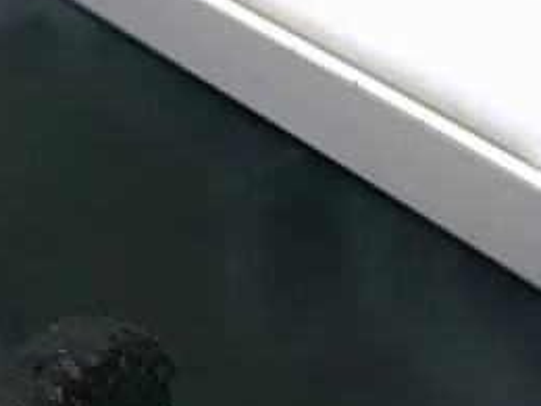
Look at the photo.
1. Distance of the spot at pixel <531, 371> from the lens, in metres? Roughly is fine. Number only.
0.15
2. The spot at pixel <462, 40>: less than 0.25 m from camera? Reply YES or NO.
YES
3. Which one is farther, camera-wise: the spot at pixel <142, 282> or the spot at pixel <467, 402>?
spot at pixel <142, 282>
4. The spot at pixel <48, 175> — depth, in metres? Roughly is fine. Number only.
0.22
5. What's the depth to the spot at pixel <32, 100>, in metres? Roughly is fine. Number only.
0.24
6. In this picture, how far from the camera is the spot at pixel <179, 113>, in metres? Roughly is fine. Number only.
0.22
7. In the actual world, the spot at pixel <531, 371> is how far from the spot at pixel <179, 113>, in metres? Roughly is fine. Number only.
0.11
